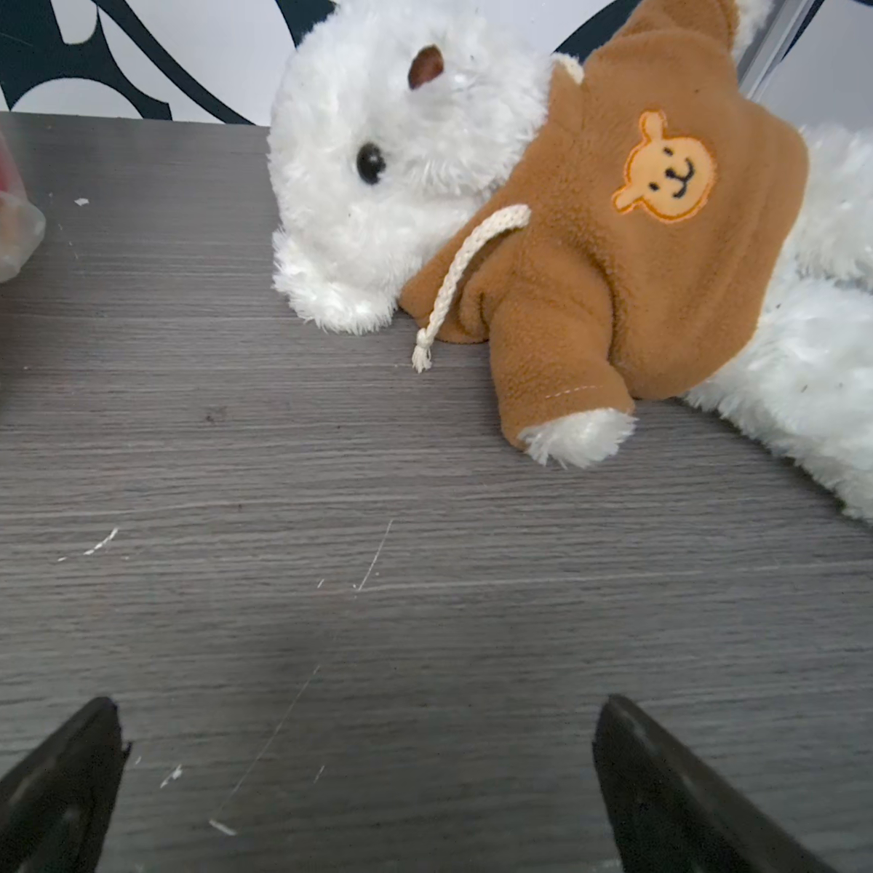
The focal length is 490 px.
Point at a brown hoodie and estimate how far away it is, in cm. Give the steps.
Pixel: (614, 298)
Opposite edges: (502, 422), (736, 81)
Size in the image = √((736 − 502)² + (422 − 81)²) = 414 px
Real size ≈ 14.3 cm
Distance = focal length × real size ÷ size in the image = 490 × 14.3 ÷ 414 = 16.9 cm
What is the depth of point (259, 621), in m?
0.15
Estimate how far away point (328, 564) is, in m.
0.17
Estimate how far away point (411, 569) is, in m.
0.17
